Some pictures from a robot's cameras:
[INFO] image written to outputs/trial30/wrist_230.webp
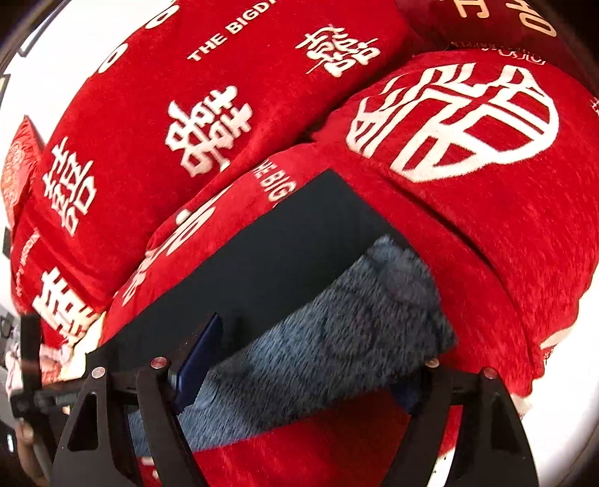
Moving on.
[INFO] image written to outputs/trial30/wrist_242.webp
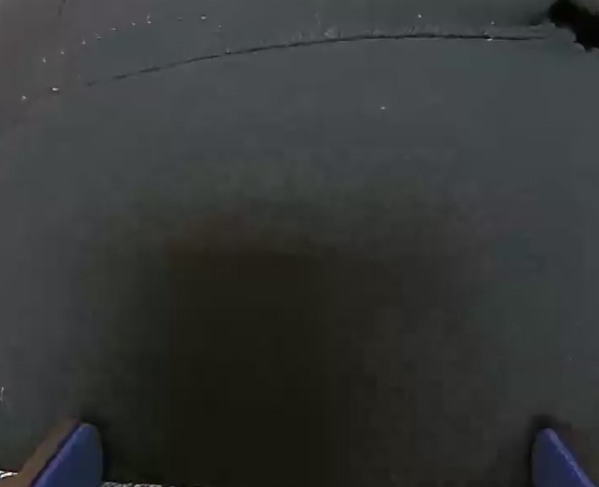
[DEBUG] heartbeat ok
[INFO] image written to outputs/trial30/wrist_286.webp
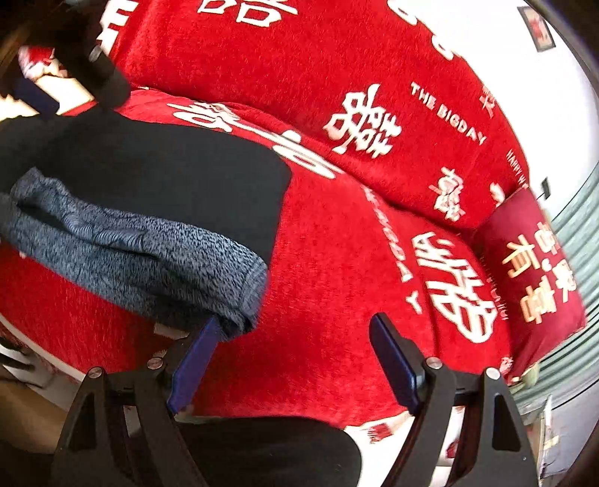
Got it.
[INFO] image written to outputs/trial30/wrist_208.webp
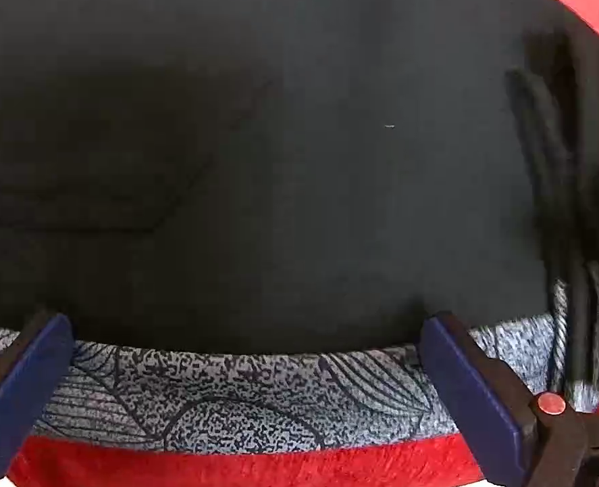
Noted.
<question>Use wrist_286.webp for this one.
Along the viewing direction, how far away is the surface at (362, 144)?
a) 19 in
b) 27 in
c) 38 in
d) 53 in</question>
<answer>a</answer>
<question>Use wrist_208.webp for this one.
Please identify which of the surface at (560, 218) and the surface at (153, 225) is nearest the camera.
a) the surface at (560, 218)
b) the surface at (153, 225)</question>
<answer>b</answer>
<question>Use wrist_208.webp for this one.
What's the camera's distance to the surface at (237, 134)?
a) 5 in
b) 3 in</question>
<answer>a</answer>
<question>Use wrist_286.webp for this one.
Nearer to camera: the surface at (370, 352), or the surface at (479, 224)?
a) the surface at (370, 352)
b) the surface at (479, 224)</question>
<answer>a</answer>
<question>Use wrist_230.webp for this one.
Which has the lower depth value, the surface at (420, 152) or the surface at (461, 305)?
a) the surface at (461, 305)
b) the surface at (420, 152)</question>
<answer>a</answer>
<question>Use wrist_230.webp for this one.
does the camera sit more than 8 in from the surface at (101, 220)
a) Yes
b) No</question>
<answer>a</answer>
